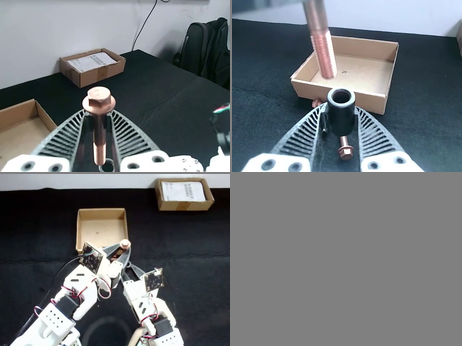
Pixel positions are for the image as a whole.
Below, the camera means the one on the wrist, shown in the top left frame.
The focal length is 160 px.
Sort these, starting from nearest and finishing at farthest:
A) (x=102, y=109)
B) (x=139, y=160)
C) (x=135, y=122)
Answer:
1. (x=139, y=160)
2. (x=102, y=109)
3. (x=135, y=122)

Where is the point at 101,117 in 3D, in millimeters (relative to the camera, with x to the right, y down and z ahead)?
(-7, 25, 118)

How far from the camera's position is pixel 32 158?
0.075 metres

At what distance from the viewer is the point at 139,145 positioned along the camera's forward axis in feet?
0.286

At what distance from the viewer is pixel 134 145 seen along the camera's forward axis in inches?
3.43

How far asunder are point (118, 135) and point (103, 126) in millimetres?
29

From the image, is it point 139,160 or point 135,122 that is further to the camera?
point 135,122

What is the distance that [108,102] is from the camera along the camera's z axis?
0.118 metres

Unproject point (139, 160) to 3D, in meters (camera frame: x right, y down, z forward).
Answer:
(0.012, 0.035, 0.074)

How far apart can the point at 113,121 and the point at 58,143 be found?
0.036m

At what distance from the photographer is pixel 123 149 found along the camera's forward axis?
0.086 metres

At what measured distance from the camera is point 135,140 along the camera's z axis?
3.57 inches

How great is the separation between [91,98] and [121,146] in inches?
1.60

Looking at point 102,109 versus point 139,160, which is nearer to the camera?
point 139,160

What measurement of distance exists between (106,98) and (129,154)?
4.4 centimetres

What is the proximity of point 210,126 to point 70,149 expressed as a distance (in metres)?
0.520

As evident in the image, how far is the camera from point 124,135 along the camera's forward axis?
0.310 feet

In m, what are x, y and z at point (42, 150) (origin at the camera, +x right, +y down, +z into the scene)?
(-0.036, 0.035, 0.085)

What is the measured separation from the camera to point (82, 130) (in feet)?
0.345

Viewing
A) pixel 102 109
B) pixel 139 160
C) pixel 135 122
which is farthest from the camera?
pixel 135 122

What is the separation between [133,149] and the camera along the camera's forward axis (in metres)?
0.085

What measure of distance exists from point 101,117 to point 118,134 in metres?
0.025
